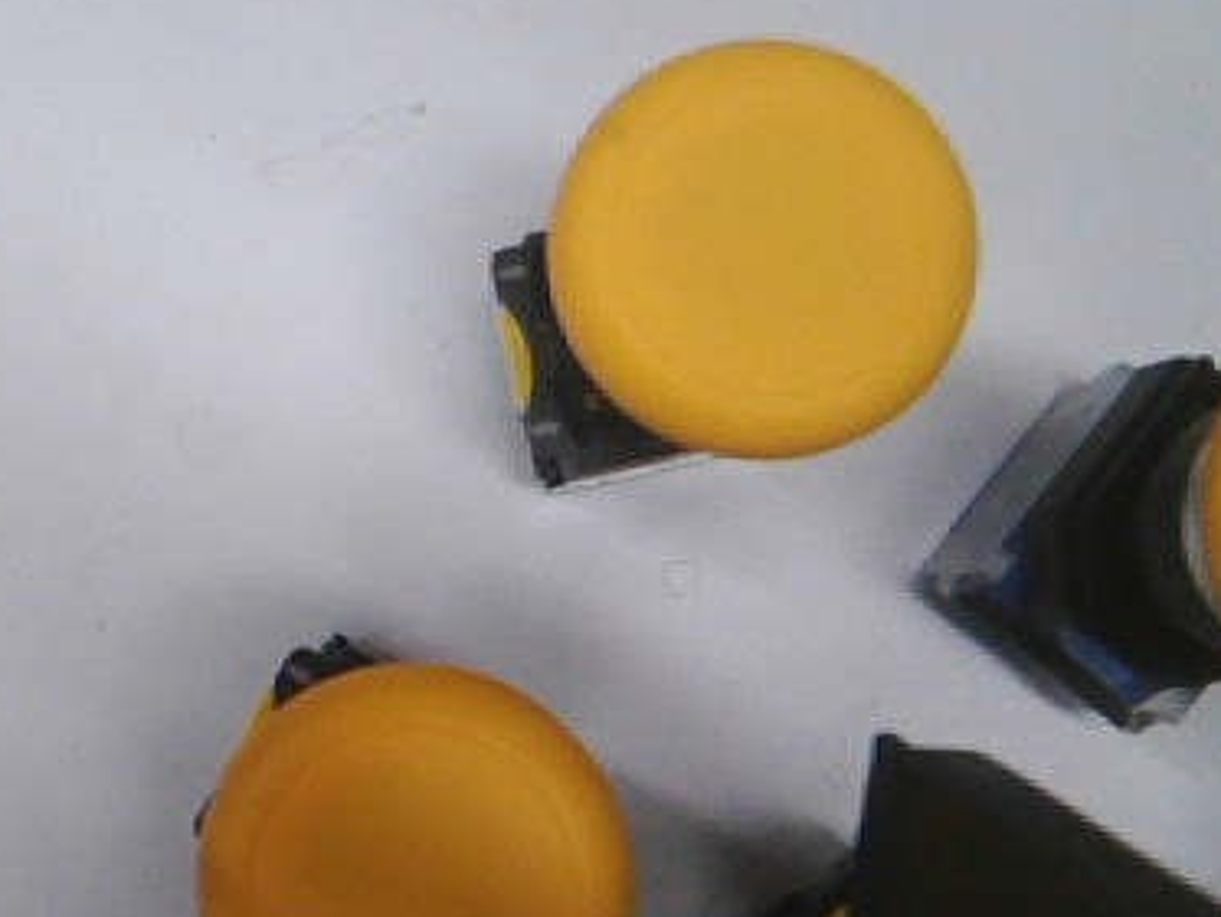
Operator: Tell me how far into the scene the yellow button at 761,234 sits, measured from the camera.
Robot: About 147 millimeters.
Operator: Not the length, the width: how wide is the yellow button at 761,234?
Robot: 39 millimeters, roughly.
